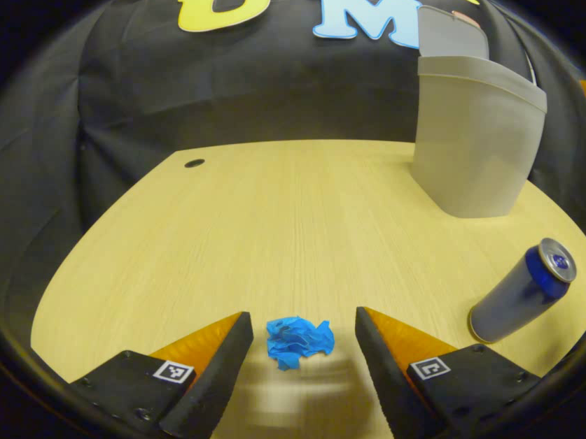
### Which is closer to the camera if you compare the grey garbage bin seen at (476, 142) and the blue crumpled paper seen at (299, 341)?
It's the blue crumpled paper.

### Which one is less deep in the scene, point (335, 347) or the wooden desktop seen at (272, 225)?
Point (335, 347).

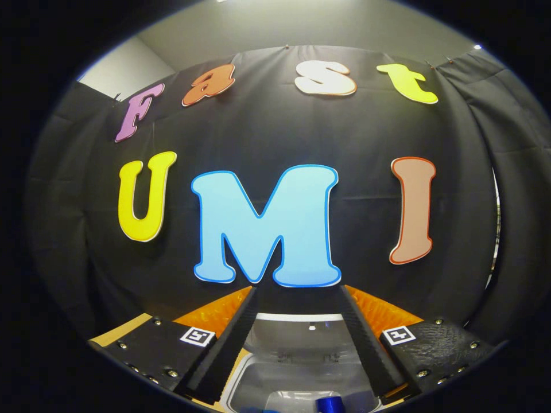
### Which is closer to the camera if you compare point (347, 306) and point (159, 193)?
It's point (347, 306).

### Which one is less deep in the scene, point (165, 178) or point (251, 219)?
Point (251, 219).

